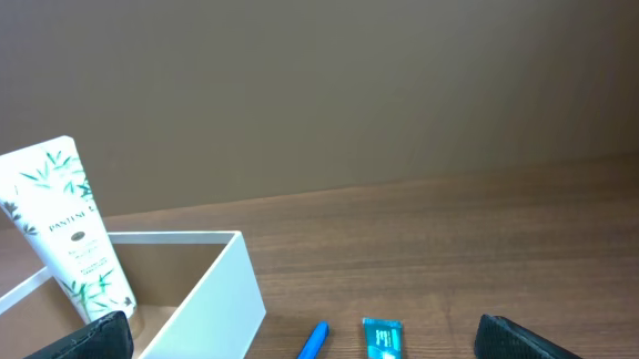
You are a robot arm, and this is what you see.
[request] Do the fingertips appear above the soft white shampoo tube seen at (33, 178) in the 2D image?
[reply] No.
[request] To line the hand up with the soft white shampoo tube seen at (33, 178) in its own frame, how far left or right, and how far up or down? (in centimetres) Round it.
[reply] 23 cm left and 4 cm down.
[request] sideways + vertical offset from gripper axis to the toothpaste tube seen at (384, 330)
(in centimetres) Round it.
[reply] 6 cm right and 17 cm down.
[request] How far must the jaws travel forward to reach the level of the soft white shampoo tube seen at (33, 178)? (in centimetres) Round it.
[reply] 20 cm.
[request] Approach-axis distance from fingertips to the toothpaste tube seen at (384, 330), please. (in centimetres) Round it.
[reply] 17 cm.
